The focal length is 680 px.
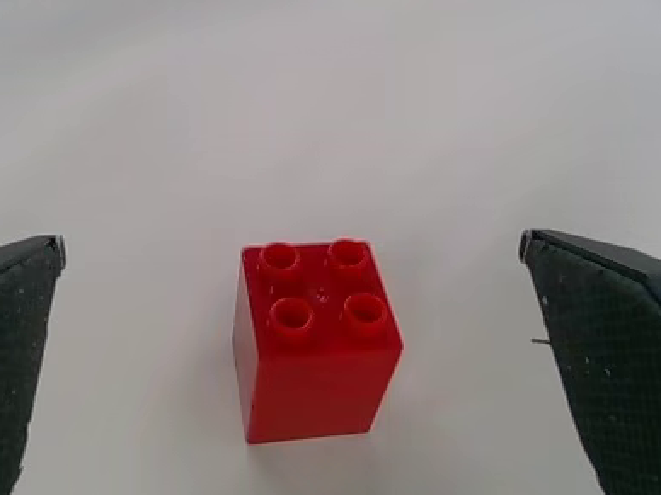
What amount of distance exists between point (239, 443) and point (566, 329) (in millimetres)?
95

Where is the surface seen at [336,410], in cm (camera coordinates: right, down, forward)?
(0.1, 3.8, 16.1)

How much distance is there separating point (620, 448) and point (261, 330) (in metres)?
0.079

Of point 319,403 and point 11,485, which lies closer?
point 11,485

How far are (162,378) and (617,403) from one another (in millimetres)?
119

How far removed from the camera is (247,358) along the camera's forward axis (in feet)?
0.504

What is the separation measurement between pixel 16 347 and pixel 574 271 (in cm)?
7.4

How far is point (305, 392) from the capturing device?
15.2 centimetres

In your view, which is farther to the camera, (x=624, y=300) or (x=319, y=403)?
(x=319, y=403)

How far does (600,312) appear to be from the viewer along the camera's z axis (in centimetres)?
8.8

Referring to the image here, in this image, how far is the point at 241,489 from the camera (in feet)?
0.517

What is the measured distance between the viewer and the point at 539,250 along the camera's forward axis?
0.105 meters

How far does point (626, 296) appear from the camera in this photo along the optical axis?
82mm

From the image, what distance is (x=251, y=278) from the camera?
0.154 meters

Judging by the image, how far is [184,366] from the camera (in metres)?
0.176

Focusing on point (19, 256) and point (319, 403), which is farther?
point (319, 403)

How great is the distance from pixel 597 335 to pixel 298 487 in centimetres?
9.4

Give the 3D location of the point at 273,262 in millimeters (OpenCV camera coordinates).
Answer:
(-14, 3, 158)

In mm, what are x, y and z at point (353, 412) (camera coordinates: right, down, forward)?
(5, 39, 162)

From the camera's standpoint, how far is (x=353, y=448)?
16.8cm
